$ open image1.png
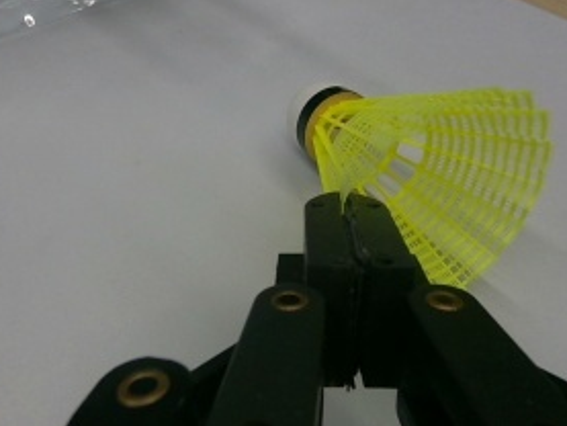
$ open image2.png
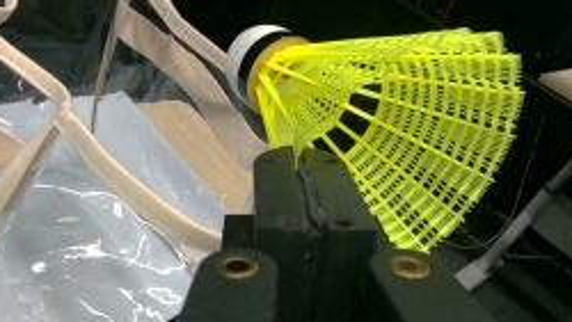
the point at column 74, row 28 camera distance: 15.2 inches.
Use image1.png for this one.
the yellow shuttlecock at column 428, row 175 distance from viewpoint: 5.2 inches.
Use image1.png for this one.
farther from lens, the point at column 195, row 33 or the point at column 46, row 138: The point at column 195, row 33.
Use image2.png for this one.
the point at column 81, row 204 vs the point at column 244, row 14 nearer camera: The point at column 81, row 204.
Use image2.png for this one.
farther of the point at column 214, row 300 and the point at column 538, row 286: The point at column 538, row 286.
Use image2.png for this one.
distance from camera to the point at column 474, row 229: 71.3 inches.
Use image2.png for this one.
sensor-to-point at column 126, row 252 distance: 16.2 inches.
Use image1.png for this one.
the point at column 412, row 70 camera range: 8.0 inches.
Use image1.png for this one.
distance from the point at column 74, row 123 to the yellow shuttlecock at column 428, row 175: 5.1 inches.
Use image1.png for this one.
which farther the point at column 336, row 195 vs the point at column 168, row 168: The point at column 168, row 168.
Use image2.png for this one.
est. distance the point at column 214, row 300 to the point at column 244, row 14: 55.5 inches.
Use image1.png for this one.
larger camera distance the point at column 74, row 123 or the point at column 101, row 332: The point at column 74, row 123.
